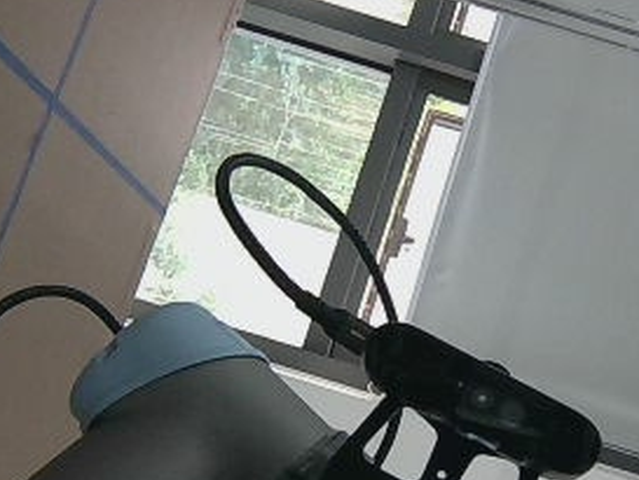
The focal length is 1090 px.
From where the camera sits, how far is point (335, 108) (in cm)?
288.4

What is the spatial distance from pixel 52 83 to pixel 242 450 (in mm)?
569

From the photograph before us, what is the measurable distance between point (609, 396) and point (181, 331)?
85.77 inches

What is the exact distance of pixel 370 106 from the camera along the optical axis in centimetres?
287.0

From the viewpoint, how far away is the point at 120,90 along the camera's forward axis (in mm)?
1099

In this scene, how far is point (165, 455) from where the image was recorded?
0.460 m

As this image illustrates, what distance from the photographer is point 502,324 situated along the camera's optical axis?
256.1 cm

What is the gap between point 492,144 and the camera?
2.628 metres

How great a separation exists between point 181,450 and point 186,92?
87.2 cm

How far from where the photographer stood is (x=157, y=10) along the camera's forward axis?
1127 mm

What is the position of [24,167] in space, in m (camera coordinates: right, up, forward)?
(-0.244, 0.060, 0.960)

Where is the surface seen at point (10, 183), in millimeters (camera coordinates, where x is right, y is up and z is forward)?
(-250, 45, 941)

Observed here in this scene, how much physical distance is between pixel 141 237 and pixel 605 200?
5.147 ft

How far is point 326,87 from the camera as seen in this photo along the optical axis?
289.2 centimetres

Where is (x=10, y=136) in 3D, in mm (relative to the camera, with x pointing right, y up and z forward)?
(-243, 81, 914)

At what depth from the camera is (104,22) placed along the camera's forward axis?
1.014 metres
